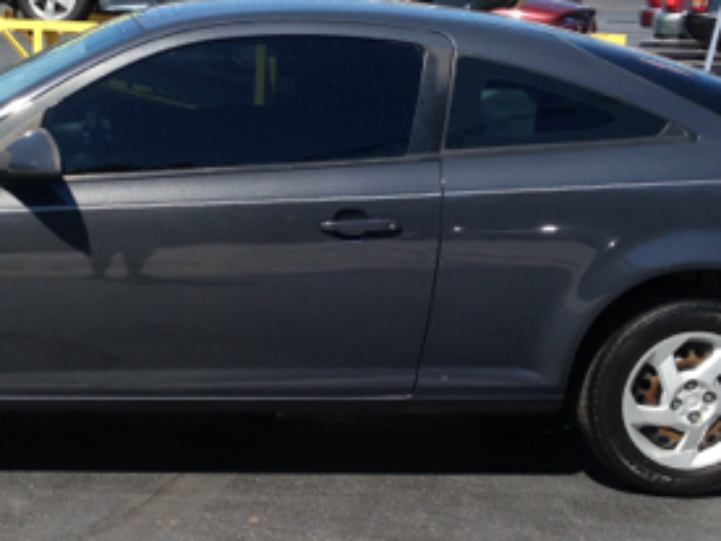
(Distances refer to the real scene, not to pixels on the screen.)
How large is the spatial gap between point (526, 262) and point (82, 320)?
143 cm

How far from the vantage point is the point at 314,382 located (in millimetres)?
4881

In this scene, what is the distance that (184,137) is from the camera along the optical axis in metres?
4.82

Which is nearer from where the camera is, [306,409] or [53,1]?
[306,409]

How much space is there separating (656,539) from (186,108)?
2.03 meters

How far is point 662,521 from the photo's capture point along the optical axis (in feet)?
16.4

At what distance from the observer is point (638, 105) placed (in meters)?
5.07

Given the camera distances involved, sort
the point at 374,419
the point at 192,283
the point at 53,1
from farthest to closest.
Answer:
the point at 53,1 > the point at 374,419 > the point at 192,283

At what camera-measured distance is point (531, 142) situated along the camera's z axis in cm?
499

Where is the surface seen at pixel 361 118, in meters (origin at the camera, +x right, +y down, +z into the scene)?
(0.00, -0.49, 4.91)

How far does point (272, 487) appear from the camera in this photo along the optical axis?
5.13 m

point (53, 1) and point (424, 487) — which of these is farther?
point (53, 1)

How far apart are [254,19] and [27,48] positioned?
20.7 feet

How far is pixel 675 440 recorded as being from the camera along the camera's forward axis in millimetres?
5129

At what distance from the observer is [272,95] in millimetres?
4888

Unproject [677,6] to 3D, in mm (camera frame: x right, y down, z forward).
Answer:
(4345, -3633, 21252)

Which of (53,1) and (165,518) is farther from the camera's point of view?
(53,1)

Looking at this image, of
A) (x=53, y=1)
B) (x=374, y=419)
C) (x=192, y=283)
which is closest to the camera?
(x=192, y=283)

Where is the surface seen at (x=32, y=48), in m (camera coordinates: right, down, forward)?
(-2.40, -1.63, 10.87)

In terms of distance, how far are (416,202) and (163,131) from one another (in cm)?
84

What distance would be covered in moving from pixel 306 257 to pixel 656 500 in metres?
1.49

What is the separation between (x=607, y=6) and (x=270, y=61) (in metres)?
37.3

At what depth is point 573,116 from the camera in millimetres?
5038
